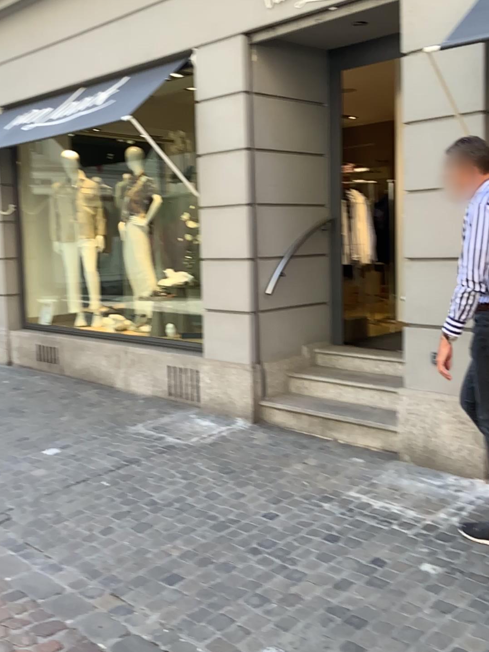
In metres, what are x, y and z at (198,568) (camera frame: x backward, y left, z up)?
(-3.29, 0.21, -1.09)

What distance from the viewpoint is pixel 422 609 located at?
2912 millimetres

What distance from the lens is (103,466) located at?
4.61 metres

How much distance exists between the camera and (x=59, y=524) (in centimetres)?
379

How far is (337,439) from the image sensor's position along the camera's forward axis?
499cm

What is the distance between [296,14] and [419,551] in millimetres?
3498

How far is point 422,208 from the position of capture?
433cm

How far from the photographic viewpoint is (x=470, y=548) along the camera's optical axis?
3.39 meters

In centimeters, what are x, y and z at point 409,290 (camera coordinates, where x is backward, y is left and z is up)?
(-448, -101, 22)

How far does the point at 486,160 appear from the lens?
323cm

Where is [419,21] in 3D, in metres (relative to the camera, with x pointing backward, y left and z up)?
(-4.20, -1.02, 1.78)

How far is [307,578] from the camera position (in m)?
3.17

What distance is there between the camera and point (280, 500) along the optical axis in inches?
158
